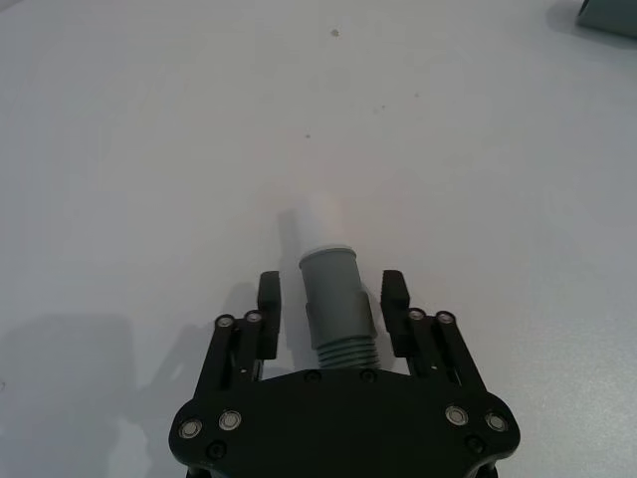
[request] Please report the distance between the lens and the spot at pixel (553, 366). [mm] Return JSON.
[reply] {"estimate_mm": 191}
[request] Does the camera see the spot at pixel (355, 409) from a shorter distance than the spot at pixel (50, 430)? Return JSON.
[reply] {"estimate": true}
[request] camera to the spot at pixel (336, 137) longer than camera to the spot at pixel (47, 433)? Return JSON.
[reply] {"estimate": true}
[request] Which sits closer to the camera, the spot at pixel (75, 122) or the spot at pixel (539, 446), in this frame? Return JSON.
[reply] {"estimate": "spot at pixel (539, 446)"}
